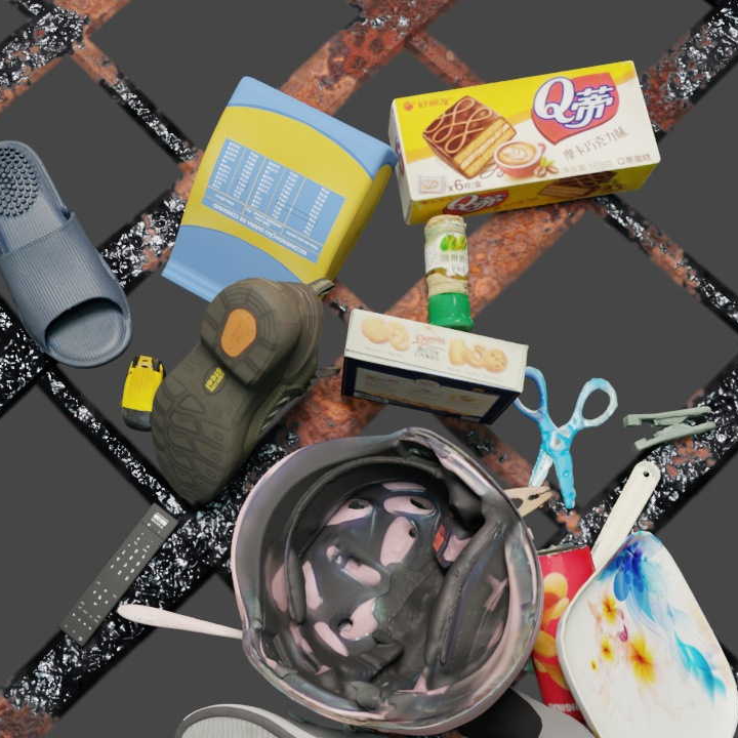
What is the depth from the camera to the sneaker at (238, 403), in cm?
82.7
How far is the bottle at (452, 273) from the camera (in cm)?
88.2
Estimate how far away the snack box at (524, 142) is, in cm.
89.8
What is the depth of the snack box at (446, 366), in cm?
80.8
